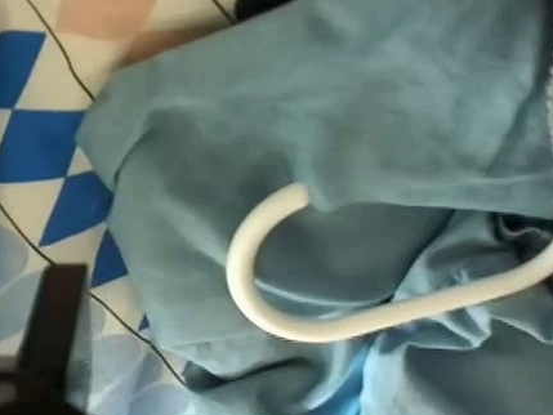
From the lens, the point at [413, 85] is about 25.2 centimeters away.
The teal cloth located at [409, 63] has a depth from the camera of 24.8 centimeters.
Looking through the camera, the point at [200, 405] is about 33.9 centimeters away.
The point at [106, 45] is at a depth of 24.4 centimeters.
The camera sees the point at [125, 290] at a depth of 30.2 centimeters.
